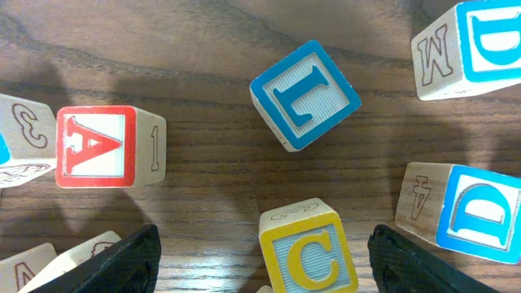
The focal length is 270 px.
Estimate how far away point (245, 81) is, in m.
0.125
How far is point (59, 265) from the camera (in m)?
0.092
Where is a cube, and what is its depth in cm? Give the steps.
Position in the image: (98, 146)
Edge pixels: (111, 106), (111, 187)
Apparent span = 187 - 106 = 81 px
Actual span ≈ 2.9 cm
Depth = focal length · actual span / apparent span = 270 · 2.9 / 81 = 9.7 cm
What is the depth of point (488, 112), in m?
0.124
